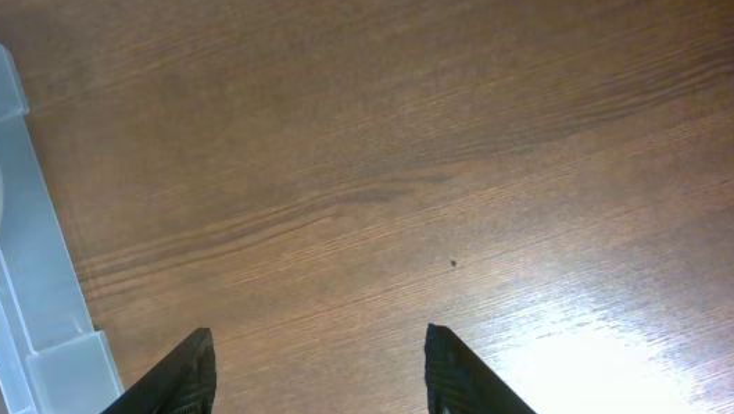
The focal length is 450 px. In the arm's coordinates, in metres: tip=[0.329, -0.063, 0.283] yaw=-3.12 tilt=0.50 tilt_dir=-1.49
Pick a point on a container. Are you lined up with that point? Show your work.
Container: at (6, 374)
Going straight down, the gripper lands at: (322, 252)
Error right in the picture ≈ -0.180 m
Error up in the picture ≈ -0.063 m
Picture right, in the arm's axes = (cos(yaw), sin(yaw)) = (cos(-3.12), sin(-3.12)) = (-1.000, -0.022)
Picture up, in the arm's axes = (-sin(yaw), cos(yaw)) = (0.022, -1.000)
Move = error right · picture right + error up · picture up = -0.180 · (-1.000, -0.022) + (-0.063) · (0.022, -1.000) = (0.179, 0.067) m
Target = tip + move = (0.329, -0.063) + (0.179, 0.067) = (0.508, 0.004) m
Length of the move = √(0.179² + 0.067²) = 0.191 m
Lined up (within 0.02 m)? 0.191 ≥ 0.02, so no
